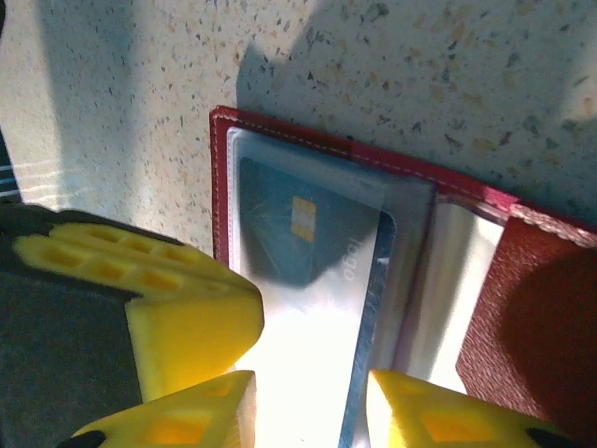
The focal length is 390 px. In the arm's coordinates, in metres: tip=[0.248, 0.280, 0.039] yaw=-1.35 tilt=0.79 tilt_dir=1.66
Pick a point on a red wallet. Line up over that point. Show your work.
Red wallet: at (541, 355)
Where the gripper would land: (356, 357)
Offset right in the image ≈ 0.040 m
Offset up in the image ≈ 0.018 m
Image right, in the arm's axes = (cos(yaw), sin(yaw)) = (cos(-1.35), sin(-1.35)) = (0.219, -0.976)
Image up, in the arm's axes = (-sin(yaw), cos(yaw)) = (0.976, 0.219)
Move = offset right × image right + offset up × image up = 0.040 × (0.219, -0.976) + 0.018 × (0.976, 0.219) = (0.026, -0.035) m
Goal = tip + move = (0.248, 0.280) + (0.026, -0.035) = (0.274, 0.245) m
Distance to move = √(0.026² + (-0.035)²) = 0.044 m
Lined up already (within 0.02 m)? 0.044 ≥ 0.02, so no
